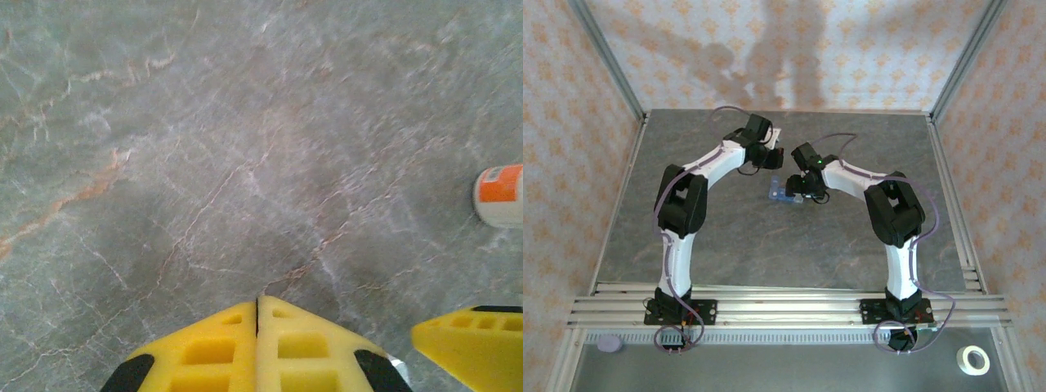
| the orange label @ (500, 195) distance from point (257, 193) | 16.6 cm |
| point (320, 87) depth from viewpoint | 18.7 cm |
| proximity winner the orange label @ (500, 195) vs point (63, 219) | point (63, 219) |
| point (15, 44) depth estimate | 13.4 cm |
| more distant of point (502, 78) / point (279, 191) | point (502, 78) |
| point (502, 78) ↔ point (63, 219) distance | 31.3 cm |
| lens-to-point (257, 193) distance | 17.0 cm |
